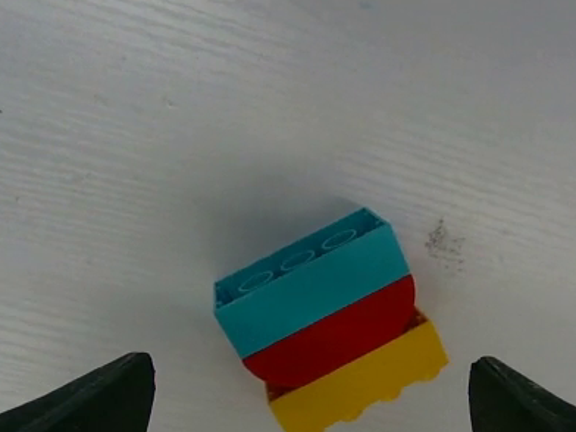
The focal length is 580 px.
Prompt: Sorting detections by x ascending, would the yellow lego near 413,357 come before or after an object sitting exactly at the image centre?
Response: after

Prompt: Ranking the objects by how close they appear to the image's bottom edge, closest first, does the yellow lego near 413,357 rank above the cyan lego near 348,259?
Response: yes

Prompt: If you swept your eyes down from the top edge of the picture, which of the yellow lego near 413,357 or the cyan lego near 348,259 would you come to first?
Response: the cyan lego

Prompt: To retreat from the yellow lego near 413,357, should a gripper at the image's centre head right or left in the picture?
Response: left

